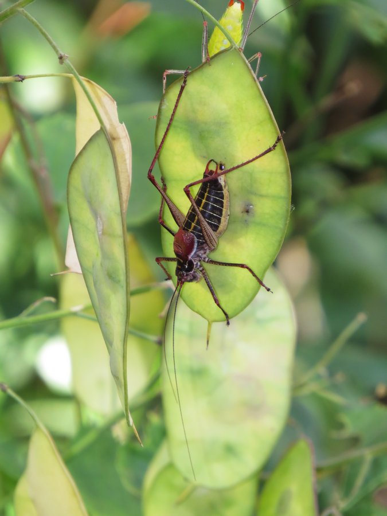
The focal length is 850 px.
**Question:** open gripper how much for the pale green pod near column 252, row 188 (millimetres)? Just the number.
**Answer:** 20

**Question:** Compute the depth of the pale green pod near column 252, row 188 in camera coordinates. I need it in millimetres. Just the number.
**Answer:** 140

